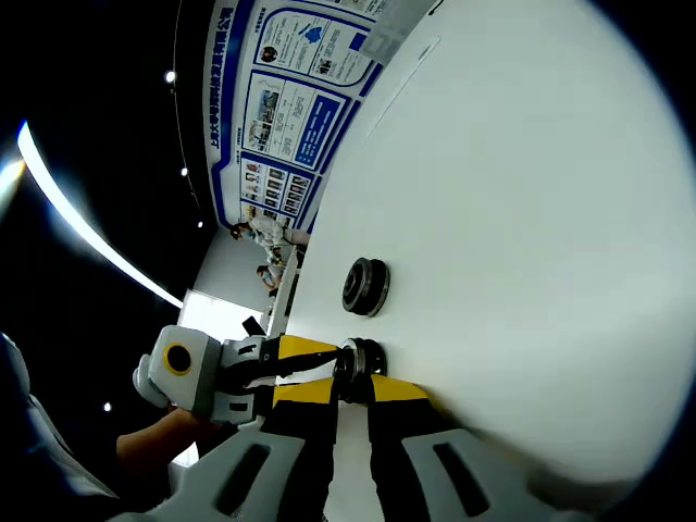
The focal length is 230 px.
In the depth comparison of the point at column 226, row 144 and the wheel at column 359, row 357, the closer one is the wheel at column 359, row 357.
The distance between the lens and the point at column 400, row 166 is 21cm.
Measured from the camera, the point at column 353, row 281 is 16cm away.
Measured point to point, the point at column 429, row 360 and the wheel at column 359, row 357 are 4cm apart.
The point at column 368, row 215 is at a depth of 25cm.
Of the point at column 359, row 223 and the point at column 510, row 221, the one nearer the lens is the point at column 510, row 221.
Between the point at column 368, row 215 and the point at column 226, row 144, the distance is 301cm.
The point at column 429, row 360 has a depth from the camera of 10cm.
